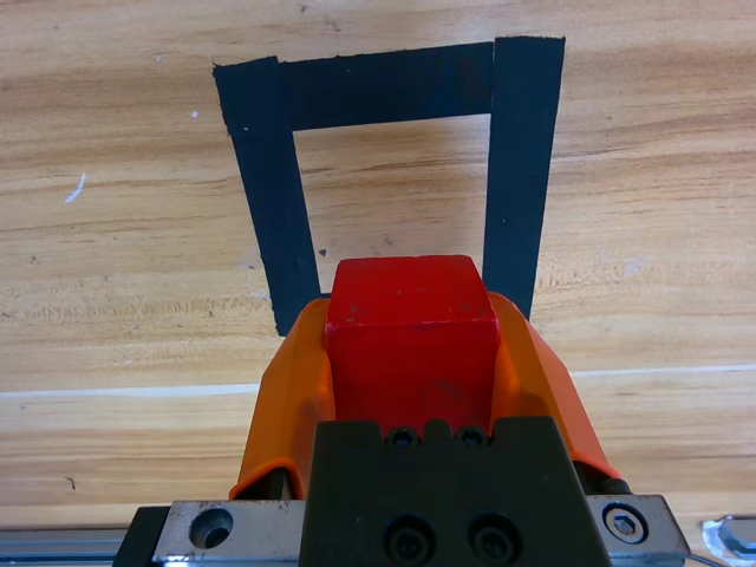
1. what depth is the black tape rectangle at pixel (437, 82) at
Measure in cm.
I'd say 13.8 centimetres.
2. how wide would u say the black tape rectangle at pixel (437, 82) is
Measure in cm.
Maybe 2.0 centimetres.
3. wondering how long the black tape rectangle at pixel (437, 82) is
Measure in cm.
Probably 6.0 centimetres.
